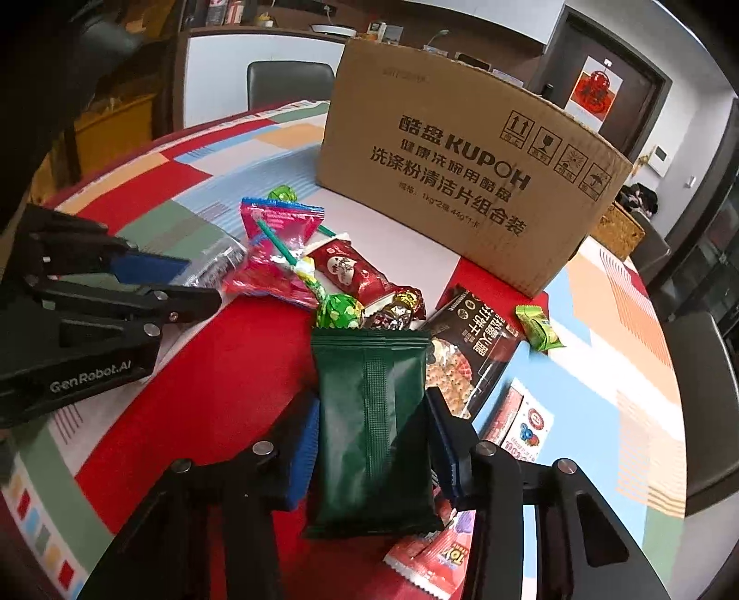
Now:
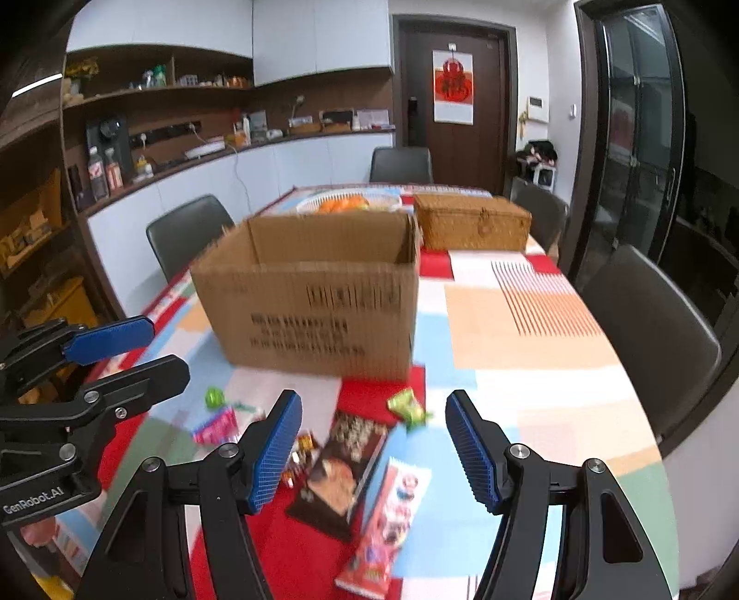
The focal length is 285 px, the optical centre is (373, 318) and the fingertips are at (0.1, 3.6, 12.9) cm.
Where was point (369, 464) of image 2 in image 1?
[489, 370]
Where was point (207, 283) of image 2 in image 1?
[369, 54]
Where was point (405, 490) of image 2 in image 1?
[530, 430]
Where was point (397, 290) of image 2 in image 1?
[608, 176]
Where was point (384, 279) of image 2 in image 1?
[605, 154]
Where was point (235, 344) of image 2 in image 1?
[344, 153]
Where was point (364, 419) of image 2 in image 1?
[491, 309]
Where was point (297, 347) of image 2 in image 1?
[438, 185]
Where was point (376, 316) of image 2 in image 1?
[568, 191]
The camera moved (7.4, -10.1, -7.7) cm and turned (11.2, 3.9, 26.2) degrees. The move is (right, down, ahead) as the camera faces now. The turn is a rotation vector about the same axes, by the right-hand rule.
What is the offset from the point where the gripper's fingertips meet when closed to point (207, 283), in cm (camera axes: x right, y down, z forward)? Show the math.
Same point in image 1: (369, 54)
Lens distortion: too large to triangulate
Depth ≈ 24.7 cm
Right of the camera ≈ -16.5 cm
Down from the camera ≈ -3.5 cm
Offset = (right, down, depth) − fingertips = (-16.5, -3.5, 24.7) − (0.1, 3.6, 12.9) = (-16.6, -7.1, 11.8) cm
Between the fingers? no
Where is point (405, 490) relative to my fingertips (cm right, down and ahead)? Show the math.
Same point in image 1: (530, 430)
Lens distortion: too large to triangulate
Depth ≈ 20.5 cm
Right of the camera ≈ 2.6 cm
Down from the camera ≈ 14.3 cm
Offset = (right, down, depth) − fingertips = (2.6, 14.3, 20.5) − (0.1, 3.6, 12.9) = (2.5, 10.7, 7.6) cm
Between the fingers? no
